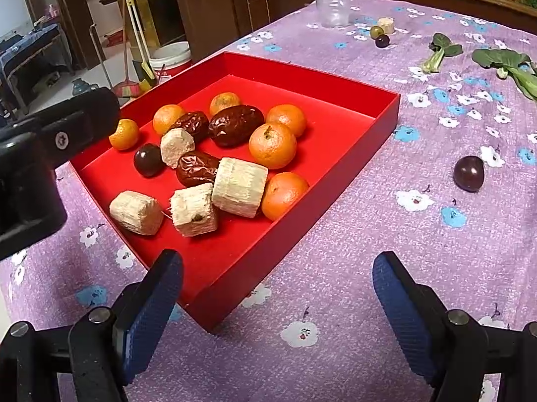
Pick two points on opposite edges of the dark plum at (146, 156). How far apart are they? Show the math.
Physical size: about 2.9 cm
Edges: (142, 145), (153, 177)
Size in the image = sqrt((153 - 142)^2 + (177 - 145)^2) = 34 px
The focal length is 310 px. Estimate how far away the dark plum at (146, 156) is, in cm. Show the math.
Distance = focal length * physical size / size in the image = 310 * 2.9 / 34 = 26.4 cm
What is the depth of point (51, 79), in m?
3.042
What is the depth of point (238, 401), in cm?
12.0
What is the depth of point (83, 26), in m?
2.758
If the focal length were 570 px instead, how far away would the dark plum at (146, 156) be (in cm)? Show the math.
Distance = focal length * physical size / size in the image = 570 * 2.9 / 34 = 48.6 cm
